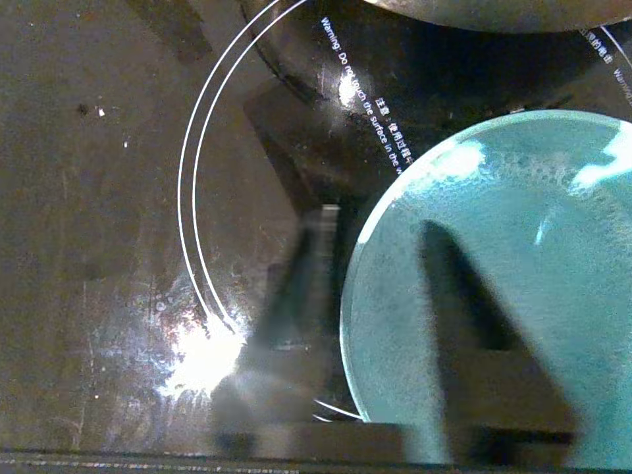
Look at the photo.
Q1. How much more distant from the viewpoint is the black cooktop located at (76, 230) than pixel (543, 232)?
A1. Approximately 2.6 centimetres

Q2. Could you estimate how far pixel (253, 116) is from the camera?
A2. Approximately 18.6 centimetres

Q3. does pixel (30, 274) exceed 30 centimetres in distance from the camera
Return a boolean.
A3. False

